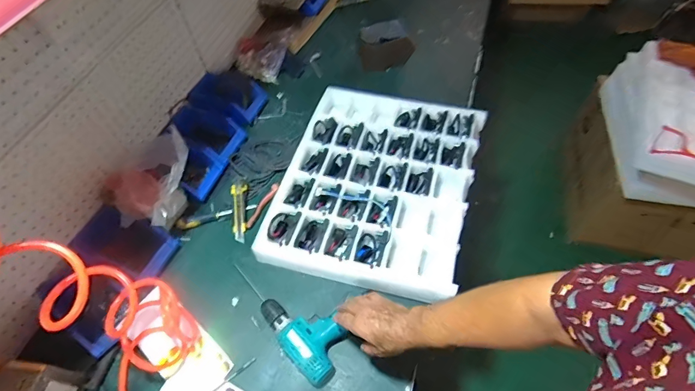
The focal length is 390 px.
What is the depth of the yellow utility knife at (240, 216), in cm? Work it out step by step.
Edge pixels: (239, 182), (239, 242)
True size parallel to the image plane ~ 14.6 cm
Size in the image = 242 - 182 = 60 px
Distance = focal length * true size / size in the image = 390 * 14.6 / 60 = 94.9 cm
